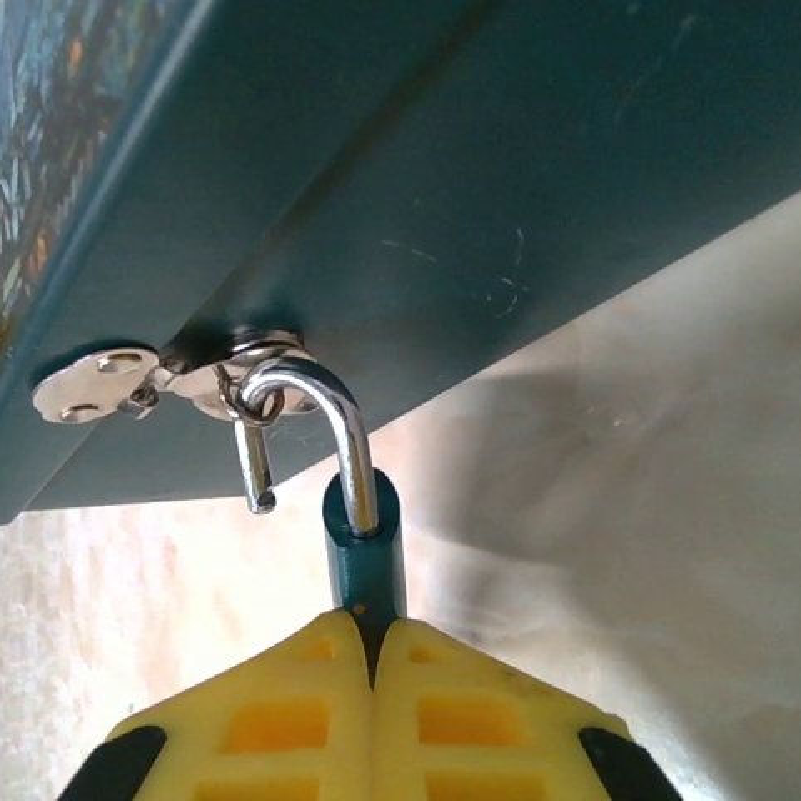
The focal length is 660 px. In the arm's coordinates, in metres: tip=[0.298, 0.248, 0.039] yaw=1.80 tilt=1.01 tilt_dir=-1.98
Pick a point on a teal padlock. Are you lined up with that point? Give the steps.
Teal padlock: pixel (362, 541)
Where the gripper would land, going straight down: (510, 623)
Error right in the picture ≈ 0.003 m
Error up in the picture ≈ 0.017 m
Picture right, in the arm's axes = (cos(yaw), sin(yaw)) = (cos(1.80), sin(1.80)) = (-0.227, 0.974)
Picture up, in the arm's axes = (-sin(yaw), cos(yaw)) = (-0.974, -0.227)
Move = error right × picture right + error up × picture up = 0.003 × (-0.227, 0.974) + 0.017 × (-0.974, -0.227) = (-0.017, -0.001) m
New position = tip + move = (0.298, 0.248) + (-0.017, -0.001) = (0.281, 0.247) m
Length of the move = √((-0.017)² + (-0.001)²) = 0.017 m
Lined up (within 0.02 m)? 0.017 < 0.02, so yes
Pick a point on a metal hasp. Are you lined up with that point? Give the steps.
Metal hasp: pixel (105, 384)
Where the gripper would land, going straight down: (510, 623)
Error right in the picture ≈ -0.006 m
Error up in the picture ≈ 0.037 m
Picture right, in the arm's axes = (cos(yaw), sin(yaw)) = (cos(1.80), sin(1.80)) = (-0.227, 0.974)
Picture up, in the arm's axes = (-sin(yaw), cos(yaw)) = (-0.974, -0.227)
Move = error right × picture right + error up × picture up = -0.006 × (-0.227, 0.974) + 0.037 × (-0.974, -0.227) = (-0.035, -0.014) m
New position = tip + move = (0.298, 0.248) + (-0.035, -0.014) = (0.263, 0.234) m
Length of the move = √((-0.035)² + (-0.014)²) = 0.038 m
Lined up (within 0.02 m)? 0.038 ≥ 0.02, so no
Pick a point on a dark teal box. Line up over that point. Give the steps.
Dark teal box: pixel (506, 182)
Where the gripper would land, going straight down: (510, 623)
Error right in the picture ≈ 0.035 m
Error up in the picture ≈ 0.054 m
Picture right, in the arm's axes = (cos(yaw), sin(yaw)) = (cos(1.80), sin(1.80)) = (-0.227, 0.974)
Picture up, in the arm's axes = (-sin(yaw), cos(yaw)) = (-0.974, -0.227)
Move = error right × picture right + error up × picture up = 0.035 × (-0.227, 0.974) + 0.054 × (-0.974, -0.227) = (-0.061, 0.022) m
New position = tip + move = (0.298, 0.248) + (-0.061, 0.022) = (0.237, 0.270) m
Length of the move = √((-0.061)² + 0.022²) = 0.065 m
Lined up before the move (within 0.02 m)? 0.065 ≥ 0.02, so no
